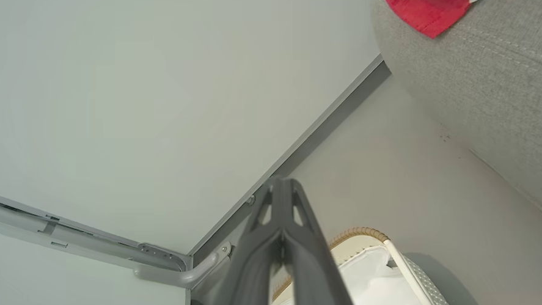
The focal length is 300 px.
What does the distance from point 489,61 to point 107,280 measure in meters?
0.928

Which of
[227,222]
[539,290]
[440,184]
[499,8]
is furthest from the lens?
[227,222]

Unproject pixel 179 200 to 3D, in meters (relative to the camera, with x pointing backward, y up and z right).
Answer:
(-0.907, -0.148, -0.282)

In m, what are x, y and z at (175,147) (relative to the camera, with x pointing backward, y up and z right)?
(-0.805, 0.013, -0.256)

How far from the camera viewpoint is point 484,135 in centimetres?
27.2

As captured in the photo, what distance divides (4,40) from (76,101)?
0.543ft

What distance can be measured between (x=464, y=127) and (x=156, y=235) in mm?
937

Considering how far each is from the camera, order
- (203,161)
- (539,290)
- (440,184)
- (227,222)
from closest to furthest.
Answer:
(539,290)
(440,184)
(203,161)
(227,222)

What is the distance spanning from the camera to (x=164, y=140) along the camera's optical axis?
78.7cm

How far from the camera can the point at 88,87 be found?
0.685 m

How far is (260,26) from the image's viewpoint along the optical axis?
0.674m

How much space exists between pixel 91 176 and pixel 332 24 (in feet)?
2.401

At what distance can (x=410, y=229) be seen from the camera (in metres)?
0.550

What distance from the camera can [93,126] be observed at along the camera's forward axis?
2.416 ft

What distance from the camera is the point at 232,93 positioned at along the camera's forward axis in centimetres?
74.7

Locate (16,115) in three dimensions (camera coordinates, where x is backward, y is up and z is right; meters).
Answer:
(-0.681, 0.085, -0.584)

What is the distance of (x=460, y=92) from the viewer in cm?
27.1

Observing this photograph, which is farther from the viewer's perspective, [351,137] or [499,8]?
[351,137]

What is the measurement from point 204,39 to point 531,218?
675mm

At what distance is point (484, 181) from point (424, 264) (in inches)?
6.80

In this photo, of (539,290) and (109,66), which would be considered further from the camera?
(109,66)

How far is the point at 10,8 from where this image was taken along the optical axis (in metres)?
0.565

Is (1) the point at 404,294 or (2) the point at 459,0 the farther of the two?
(1) the point at 404,294
